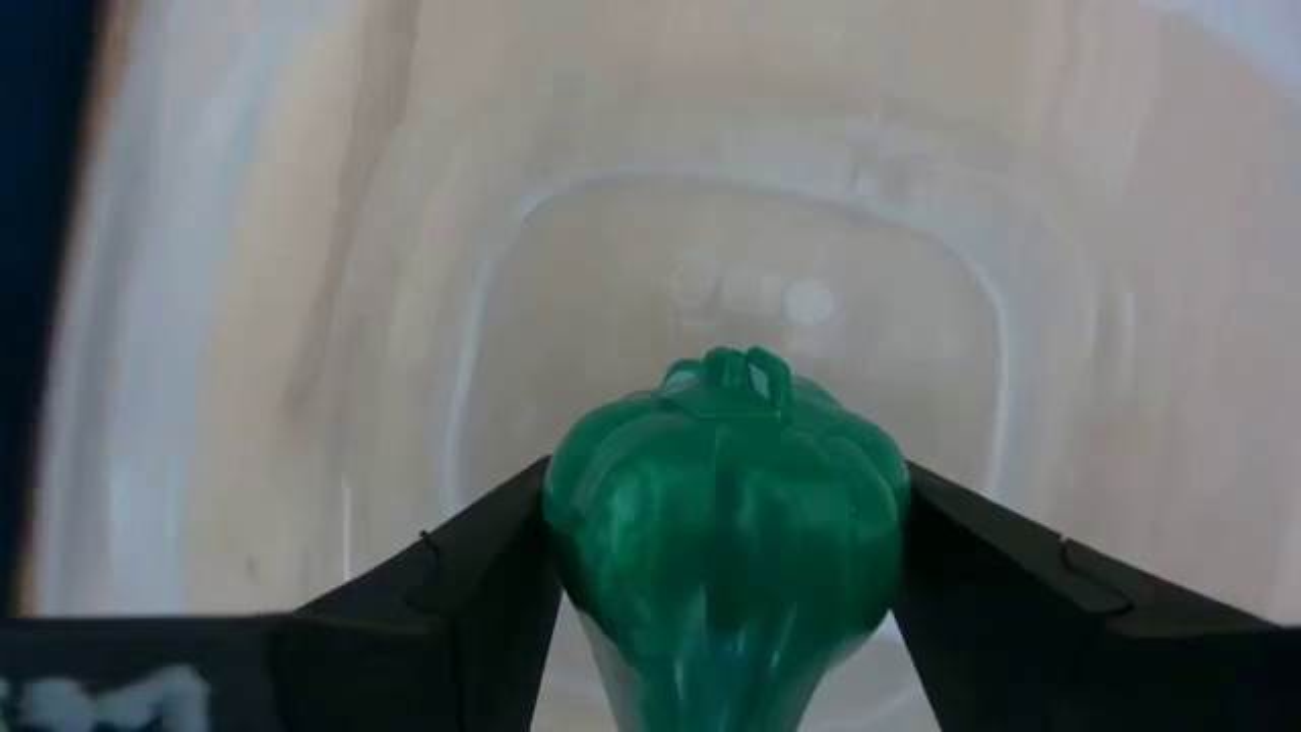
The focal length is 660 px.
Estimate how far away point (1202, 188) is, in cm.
12.0
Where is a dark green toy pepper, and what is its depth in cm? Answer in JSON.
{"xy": [724, 505], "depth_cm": 7.4}
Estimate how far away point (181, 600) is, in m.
0.13
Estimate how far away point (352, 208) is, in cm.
12.6
